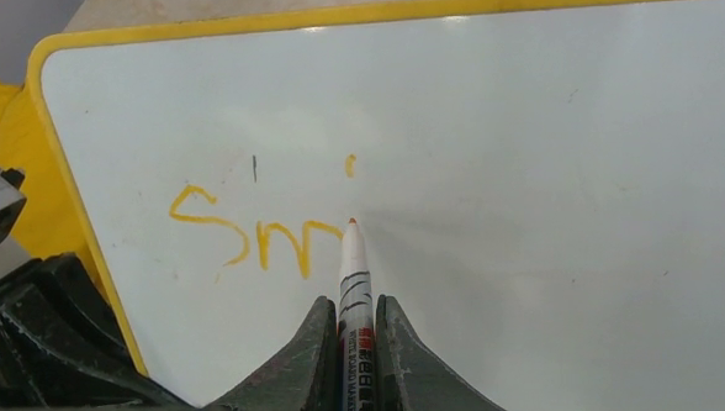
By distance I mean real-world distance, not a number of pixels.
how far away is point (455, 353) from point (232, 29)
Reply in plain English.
Looks like 15.4 cm.
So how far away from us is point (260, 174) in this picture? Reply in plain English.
I'd say 21.7 cm.
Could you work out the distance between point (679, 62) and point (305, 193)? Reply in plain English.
It comes to 13.5 cm.
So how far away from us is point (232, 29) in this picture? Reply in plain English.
It's roughly 19.5 cm from the lens.
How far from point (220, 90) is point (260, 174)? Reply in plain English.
Best guess: 3.6 cm.
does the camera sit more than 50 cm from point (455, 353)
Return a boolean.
False
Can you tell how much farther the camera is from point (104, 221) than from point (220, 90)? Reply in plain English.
Depth difference is 5.0 cm.
